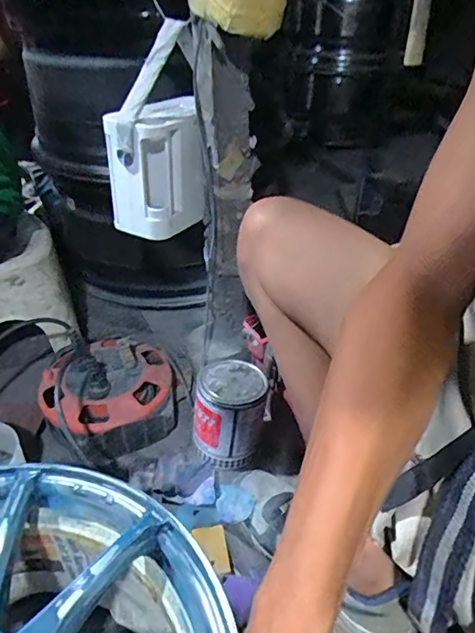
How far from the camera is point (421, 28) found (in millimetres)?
771

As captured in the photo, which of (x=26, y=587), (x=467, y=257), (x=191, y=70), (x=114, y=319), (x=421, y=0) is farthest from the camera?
(x=114, y=319)

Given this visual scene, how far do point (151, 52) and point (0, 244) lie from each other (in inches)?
14.09

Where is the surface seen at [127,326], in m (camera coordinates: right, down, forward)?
(-0.221, 0.021, 0.981)

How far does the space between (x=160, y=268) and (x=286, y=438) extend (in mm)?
441

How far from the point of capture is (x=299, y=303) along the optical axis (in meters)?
0.524

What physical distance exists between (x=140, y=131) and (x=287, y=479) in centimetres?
51.3

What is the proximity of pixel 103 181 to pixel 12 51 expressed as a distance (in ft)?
1.480

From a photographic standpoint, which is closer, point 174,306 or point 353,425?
point 353,425

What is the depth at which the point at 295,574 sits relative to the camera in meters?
0.286

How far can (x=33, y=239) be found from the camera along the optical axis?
2.662ft

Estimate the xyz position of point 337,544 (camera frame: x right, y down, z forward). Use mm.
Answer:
(59, 135, 288)

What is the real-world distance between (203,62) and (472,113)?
1.428ft

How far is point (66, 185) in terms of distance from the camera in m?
0.946

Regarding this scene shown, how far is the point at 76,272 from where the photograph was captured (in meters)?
1.043

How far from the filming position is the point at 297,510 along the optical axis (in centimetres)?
31.0

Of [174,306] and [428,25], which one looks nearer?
[428,25]

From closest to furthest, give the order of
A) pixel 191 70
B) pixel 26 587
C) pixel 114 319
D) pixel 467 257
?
1. pixel 467 257
2. pixel 26 587
3. pixel 191 70
4. pixel 114 319

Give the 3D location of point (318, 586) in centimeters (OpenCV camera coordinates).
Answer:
(4.6, 15.4, 27.8)

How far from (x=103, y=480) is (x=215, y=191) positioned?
1.370ft

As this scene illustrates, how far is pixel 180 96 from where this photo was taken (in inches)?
26.41

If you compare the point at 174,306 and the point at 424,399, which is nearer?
the point at 424,399

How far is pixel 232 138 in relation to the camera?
671mm
